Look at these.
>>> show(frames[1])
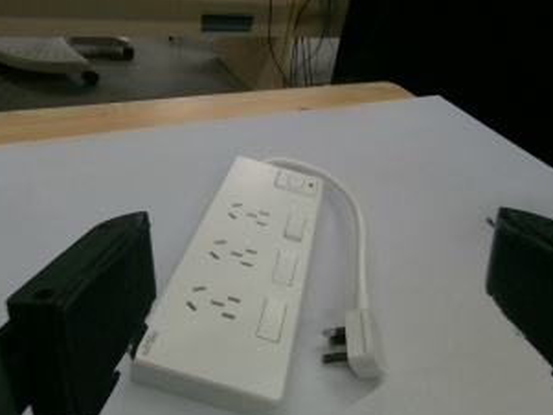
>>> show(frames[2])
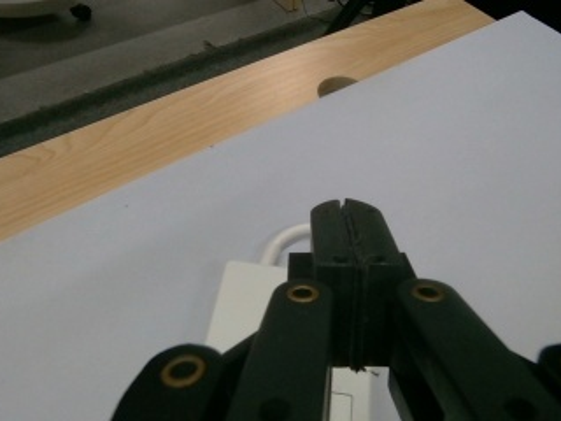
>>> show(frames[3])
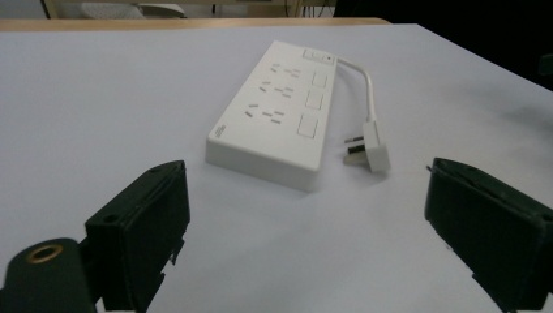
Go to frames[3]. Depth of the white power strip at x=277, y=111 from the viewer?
About 24.5cm
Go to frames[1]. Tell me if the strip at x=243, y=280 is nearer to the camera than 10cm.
No
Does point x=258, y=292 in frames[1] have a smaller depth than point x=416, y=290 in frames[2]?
No
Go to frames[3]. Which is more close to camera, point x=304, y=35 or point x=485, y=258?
Point x=485, y=258
